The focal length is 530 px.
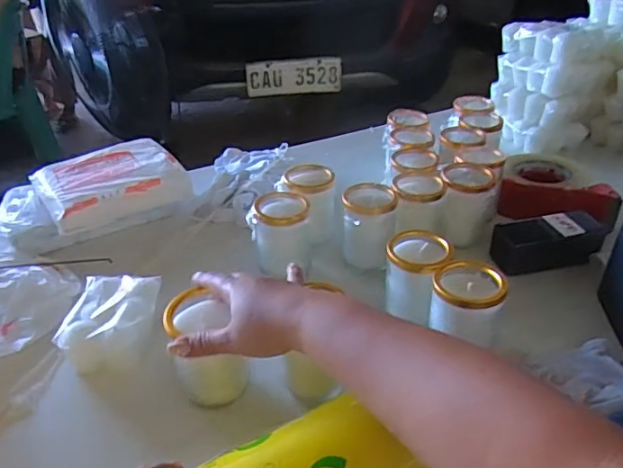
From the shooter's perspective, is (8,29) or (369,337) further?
(8,29)

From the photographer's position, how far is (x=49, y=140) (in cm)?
256.6

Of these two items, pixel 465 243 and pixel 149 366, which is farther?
pixel 465 243

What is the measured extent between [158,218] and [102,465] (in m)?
0.375

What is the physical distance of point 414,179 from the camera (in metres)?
0.703

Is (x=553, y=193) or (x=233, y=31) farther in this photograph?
(x=233, y=31)

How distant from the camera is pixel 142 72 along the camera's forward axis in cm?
161.6

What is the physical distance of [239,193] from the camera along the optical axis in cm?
79.1

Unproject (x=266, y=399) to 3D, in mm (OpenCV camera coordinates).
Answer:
(-45, 163, 520)

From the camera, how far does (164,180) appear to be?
75.3 centimetres

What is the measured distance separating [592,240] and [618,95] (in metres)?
0.394

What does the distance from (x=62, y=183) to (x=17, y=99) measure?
201.5 centimetres

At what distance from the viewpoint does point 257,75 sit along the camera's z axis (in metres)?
2.280

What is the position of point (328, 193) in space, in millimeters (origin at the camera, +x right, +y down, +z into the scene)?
(22, -52, 690)

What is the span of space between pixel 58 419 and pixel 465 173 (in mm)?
574

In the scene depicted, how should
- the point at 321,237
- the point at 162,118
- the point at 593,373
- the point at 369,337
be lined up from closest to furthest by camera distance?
the point at 369,337 < the point at 593,373 < the point at 321,237 < the point at 162,118

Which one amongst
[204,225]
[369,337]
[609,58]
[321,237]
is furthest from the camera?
[609,58]

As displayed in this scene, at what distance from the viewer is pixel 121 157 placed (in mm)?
802

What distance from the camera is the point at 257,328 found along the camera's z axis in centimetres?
40.6

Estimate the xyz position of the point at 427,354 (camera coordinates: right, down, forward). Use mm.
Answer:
(71, 74, 325)

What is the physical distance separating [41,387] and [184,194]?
336 millimetres

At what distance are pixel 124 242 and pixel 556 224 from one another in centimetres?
57.5

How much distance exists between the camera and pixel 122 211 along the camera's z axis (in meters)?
0.735
